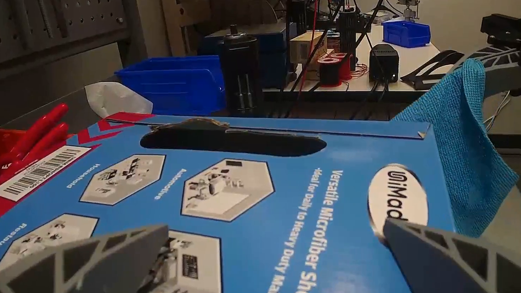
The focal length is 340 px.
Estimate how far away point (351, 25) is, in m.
0.96
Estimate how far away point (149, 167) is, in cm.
17.2
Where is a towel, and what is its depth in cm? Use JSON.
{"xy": [479, 177], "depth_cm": 27.2}
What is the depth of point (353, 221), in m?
0.12
